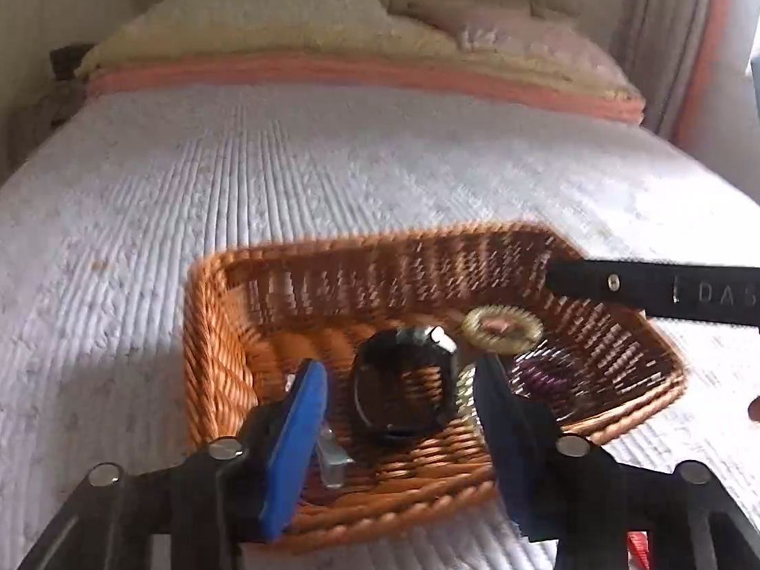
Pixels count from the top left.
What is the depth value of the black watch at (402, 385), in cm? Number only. 22.8
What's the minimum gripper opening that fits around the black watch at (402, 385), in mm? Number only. 58
